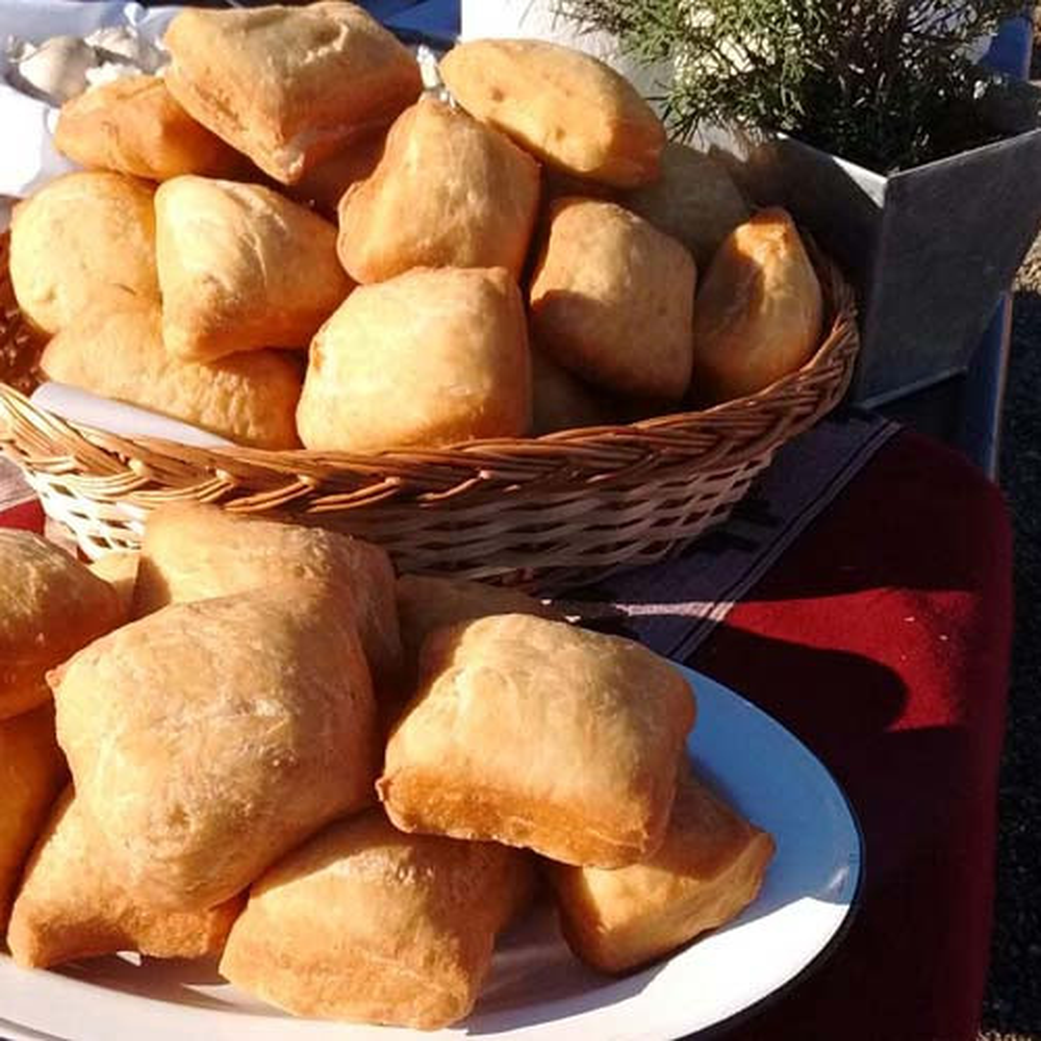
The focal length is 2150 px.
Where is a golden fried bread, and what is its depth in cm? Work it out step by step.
Pixel: (217, 738)
Endpoints: (105, 838), (350, 621)
Span in pixels = √((350 − 105)² + (838 − 621)²) = 327 px
True span ≈ 8.5 cm
Depth = focal length × true span ÷ span in pixels = 2150 × 8.5 ÷ 327 = 55.9 cm
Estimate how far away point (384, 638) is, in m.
0.62
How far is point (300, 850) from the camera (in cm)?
57.0
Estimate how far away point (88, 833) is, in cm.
57.2
